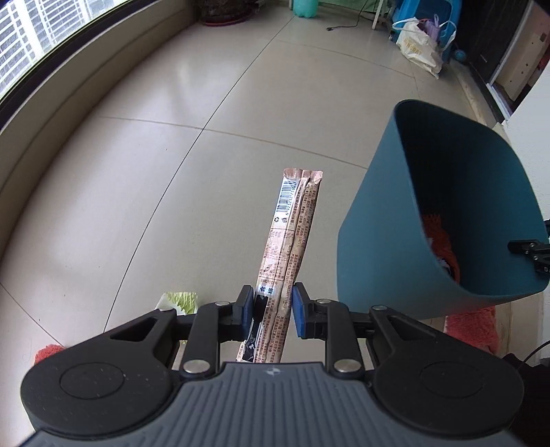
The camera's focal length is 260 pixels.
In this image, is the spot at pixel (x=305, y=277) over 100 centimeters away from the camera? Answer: No
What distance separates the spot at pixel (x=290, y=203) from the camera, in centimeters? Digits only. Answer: 15.8
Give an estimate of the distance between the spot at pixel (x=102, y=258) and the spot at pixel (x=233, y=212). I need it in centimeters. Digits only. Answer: 28.7
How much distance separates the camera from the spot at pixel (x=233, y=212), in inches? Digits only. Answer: 19.0
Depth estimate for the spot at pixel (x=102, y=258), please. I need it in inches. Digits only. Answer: 16.8
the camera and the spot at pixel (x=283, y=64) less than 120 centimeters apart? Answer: Yes
